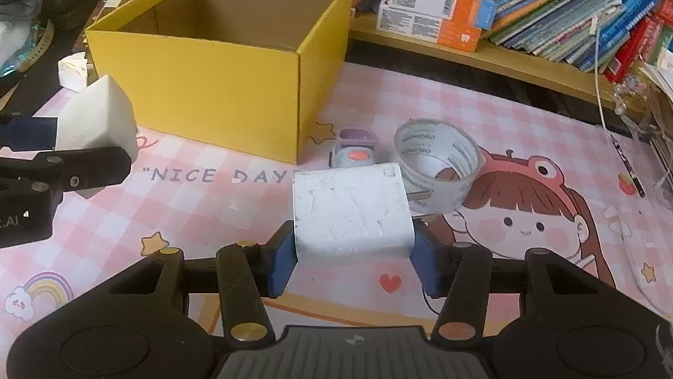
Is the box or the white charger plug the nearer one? white charger plug
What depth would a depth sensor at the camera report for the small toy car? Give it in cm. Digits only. 29.6
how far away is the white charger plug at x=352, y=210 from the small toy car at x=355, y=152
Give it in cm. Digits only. 16.3
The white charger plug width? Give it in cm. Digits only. 4.5
